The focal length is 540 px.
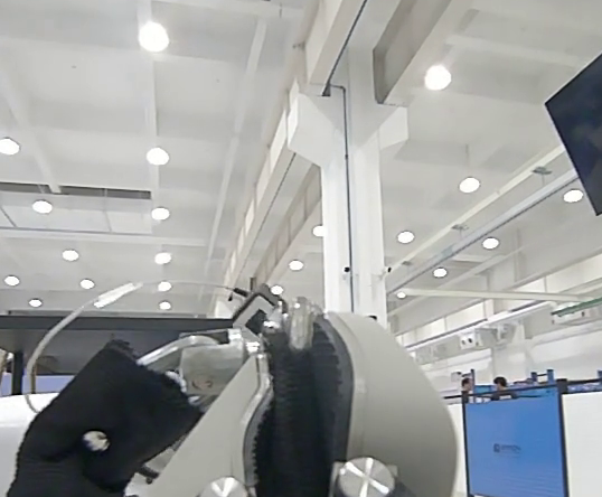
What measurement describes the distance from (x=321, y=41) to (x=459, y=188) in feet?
7.557

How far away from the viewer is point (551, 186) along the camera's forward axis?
4525mm

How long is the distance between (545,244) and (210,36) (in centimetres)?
366.5

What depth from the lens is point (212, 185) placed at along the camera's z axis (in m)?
5.587

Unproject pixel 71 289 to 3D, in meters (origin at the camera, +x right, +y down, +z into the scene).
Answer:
(-2.533, 0.454, 5.819)

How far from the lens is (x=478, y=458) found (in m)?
4.549

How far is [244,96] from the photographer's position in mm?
4477

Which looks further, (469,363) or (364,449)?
(469,363)

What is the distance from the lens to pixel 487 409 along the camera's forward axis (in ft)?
14.903

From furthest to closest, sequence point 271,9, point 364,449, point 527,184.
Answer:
1. point 527,184
2. point 271,9
3. point 364,449

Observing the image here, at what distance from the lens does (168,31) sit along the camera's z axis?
3.900 meters

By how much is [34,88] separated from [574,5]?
3775 mm

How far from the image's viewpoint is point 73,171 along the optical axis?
525.1 centimetres

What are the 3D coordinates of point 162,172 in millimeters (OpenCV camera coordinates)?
(-1363, -684, 5340)

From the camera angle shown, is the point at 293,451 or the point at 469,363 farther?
the point at 469,363

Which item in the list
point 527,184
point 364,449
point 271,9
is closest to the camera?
point 364,449

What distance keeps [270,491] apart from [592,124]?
12.183 feet

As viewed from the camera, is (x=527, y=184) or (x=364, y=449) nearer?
(x=364, y=449)

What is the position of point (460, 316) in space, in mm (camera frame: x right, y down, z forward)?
(1561, 690, 5409)

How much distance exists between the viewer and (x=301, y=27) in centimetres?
387.2

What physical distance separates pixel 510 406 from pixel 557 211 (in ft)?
6.997

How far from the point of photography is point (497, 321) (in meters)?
5.152

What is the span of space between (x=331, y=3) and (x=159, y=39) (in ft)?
4.011
